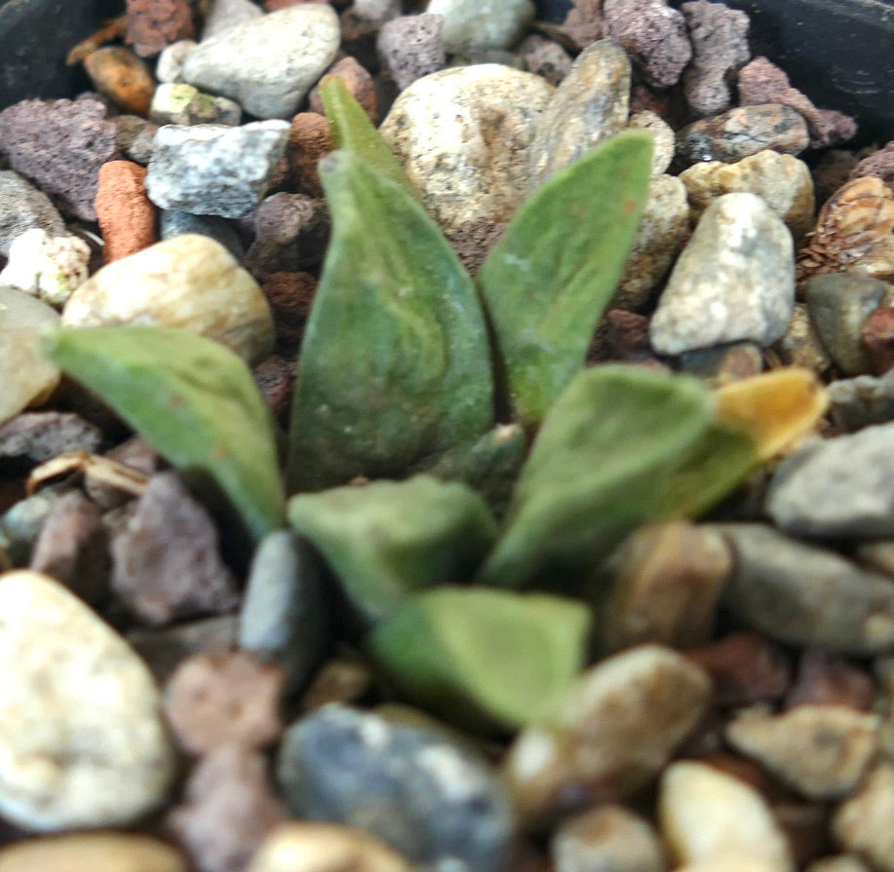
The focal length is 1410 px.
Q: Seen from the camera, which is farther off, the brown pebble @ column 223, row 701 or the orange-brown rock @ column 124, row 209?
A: The orange-brown rock lies farther out.
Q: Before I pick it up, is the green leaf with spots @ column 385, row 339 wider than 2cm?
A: no
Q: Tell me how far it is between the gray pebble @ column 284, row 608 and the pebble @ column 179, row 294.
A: It's about 2.2cm.
